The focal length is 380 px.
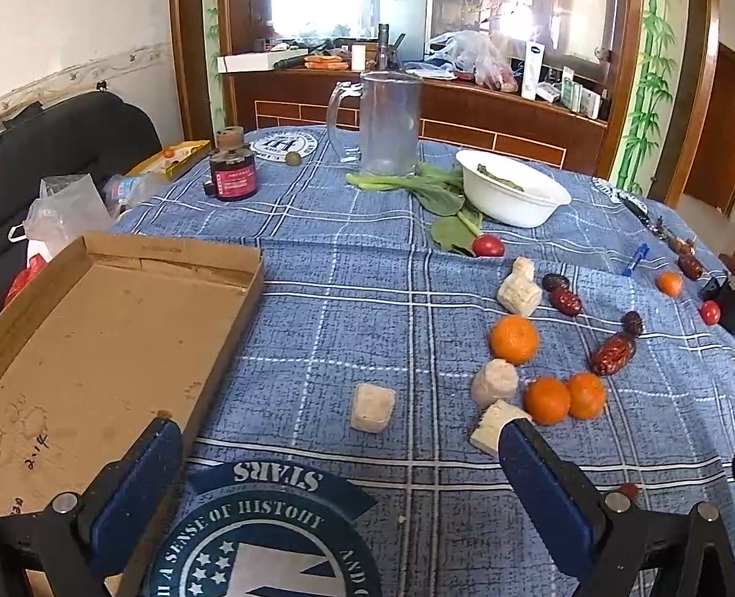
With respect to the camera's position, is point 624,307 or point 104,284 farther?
point 624,307

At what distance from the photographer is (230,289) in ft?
0.991

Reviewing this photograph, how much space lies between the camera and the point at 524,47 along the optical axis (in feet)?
2.616

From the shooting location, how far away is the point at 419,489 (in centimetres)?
18.8

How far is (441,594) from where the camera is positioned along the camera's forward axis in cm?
14.2

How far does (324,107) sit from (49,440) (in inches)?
42.06

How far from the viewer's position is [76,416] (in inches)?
7.31

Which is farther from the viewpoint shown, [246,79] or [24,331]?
[246,79]

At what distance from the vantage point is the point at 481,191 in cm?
39.7

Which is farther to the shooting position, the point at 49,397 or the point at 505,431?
the point at 49,397

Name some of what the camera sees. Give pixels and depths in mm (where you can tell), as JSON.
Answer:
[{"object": "glass mug", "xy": [386, 123]}, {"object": "cardboard tray", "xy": [87, 351], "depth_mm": 228}, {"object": "red jar", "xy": [231, 168], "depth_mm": 407}, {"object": "white bowl", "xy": [511, 196], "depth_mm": 375}]

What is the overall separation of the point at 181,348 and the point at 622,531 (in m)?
0.271

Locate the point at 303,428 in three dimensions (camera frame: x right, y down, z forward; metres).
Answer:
(-0.038, 0.078, 0.213)

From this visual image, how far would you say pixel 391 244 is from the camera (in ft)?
1.091

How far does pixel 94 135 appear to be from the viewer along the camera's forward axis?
0.872 metres

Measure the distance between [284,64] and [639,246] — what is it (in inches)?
40.41

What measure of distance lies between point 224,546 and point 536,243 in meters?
0.406

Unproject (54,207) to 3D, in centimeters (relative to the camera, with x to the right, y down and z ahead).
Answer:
(-61.6, -19.0, 53.5)
